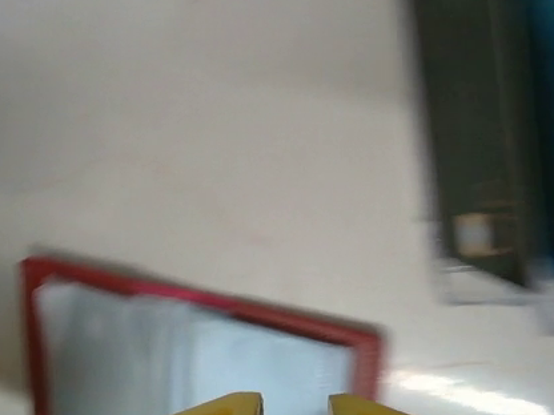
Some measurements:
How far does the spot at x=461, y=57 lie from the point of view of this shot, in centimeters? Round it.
13
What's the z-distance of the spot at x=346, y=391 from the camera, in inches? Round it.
7
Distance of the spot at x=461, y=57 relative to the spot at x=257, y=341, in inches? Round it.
5
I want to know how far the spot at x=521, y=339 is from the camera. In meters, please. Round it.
0.16
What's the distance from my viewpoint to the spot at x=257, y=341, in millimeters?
199
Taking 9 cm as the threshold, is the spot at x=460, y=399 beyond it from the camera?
Yes.
